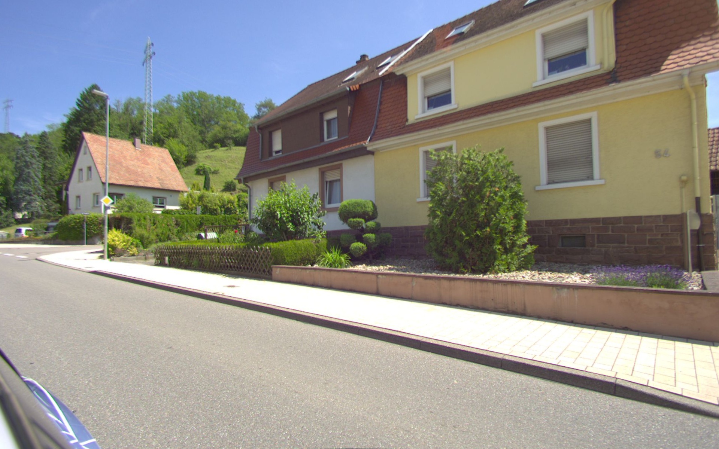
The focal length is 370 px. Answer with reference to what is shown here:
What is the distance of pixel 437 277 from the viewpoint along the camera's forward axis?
21.9 ft

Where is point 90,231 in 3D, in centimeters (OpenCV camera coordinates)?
(-2389, 71, 3383)

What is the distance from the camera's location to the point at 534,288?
565 centimetres

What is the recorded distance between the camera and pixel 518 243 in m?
8.04

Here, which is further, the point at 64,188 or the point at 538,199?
the point at 64,188

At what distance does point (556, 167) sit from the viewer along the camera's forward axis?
9.45 metres

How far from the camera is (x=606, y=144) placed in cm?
864

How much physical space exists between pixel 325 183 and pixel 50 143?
2445 inches

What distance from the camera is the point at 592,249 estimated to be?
8699mm

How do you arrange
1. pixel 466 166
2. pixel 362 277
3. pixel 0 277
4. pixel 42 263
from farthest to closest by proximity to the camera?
pixel 42 263 > pixel 0 277 > pixel 466 166 > pixel 362 277

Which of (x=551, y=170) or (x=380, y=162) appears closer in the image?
(x=551, y=170)

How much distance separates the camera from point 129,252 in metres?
20.4

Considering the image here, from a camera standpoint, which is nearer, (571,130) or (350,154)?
(571,130)

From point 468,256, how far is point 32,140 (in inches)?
2701

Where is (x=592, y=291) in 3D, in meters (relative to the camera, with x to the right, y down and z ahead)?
(3.30, 0.92, 5.18)

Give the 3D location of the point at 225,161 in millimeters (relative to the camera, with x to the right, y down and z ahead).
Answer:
(-24486, -11386, 71051)

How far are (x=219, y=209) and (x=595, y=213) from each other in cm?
3965

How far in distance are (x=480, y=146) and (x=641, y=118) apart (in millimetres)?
3445

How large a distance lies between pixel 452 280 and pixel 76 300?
26.3ft

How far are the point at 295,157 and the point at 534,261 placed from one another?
10.7 metres

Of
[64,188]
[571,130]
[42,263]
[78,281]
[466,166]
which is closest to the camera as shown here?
[466,166]

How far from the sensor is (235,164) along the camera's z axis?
71.1 m

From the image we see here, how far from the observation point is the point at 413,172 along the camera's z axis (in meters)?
12.2
